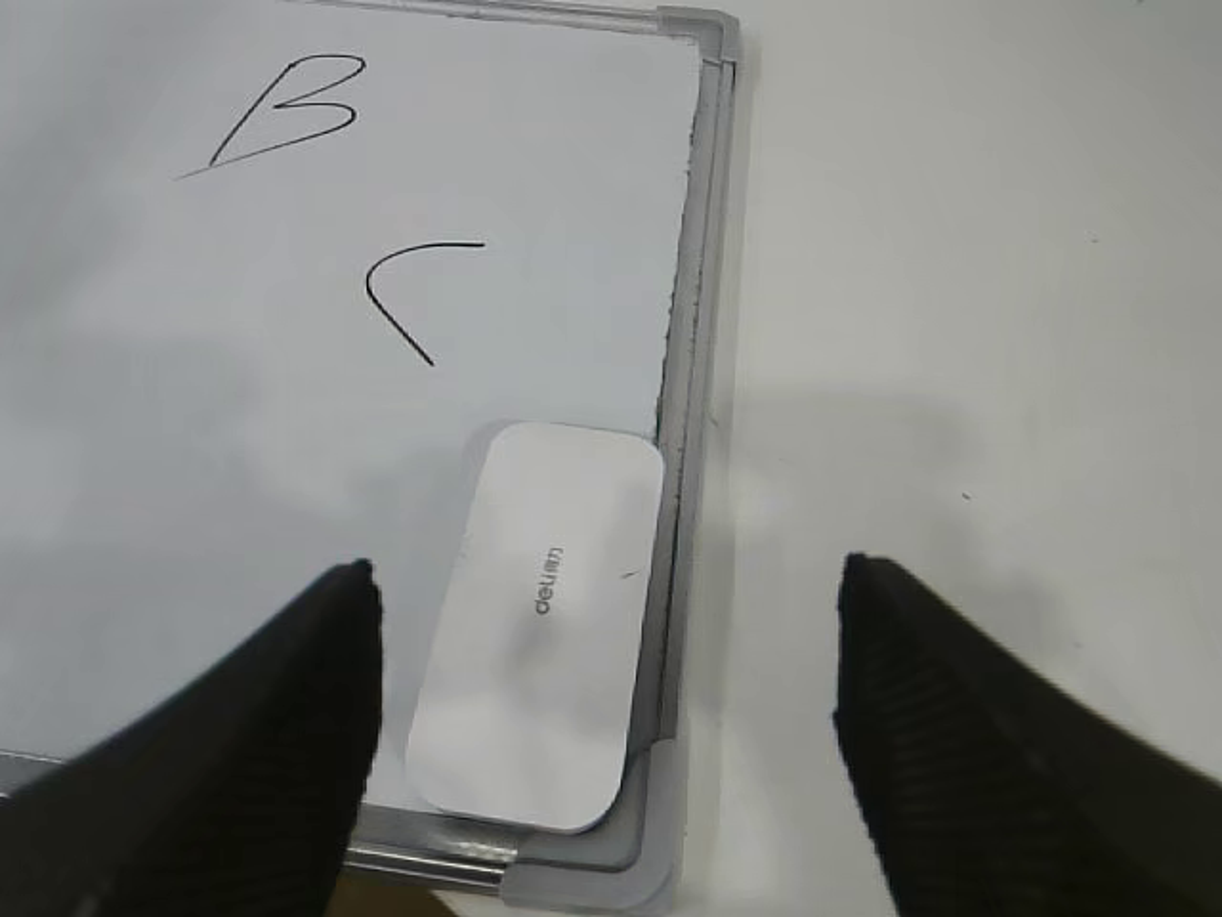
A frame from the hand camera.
**Question:** What's the end-to-end length of the eraser at pixel column 539, row 619?
**Answer:** Roughly 13 cm.

**Question:** Is the eraser at pixel column 539, row 619 more than 8 cm in width?
**Answer:** No.

**Question:** How far does the camera sit from the blackboard at pixel column 289, row 383?
**Answer:** Roughly 37 cm.

